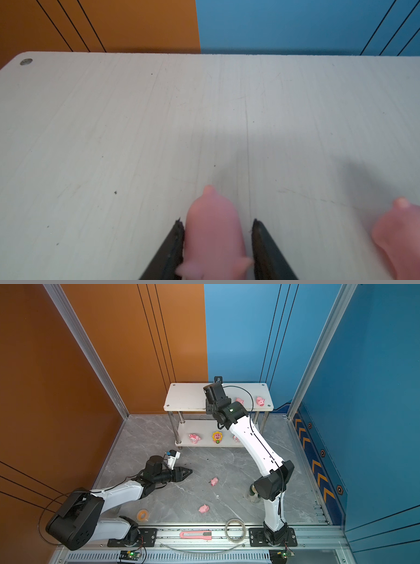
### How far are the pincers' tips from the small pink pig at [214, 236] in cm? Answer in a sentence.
From the end effector fingertips to the small pink pig at [214, 236] it is 1.4 centimeters.

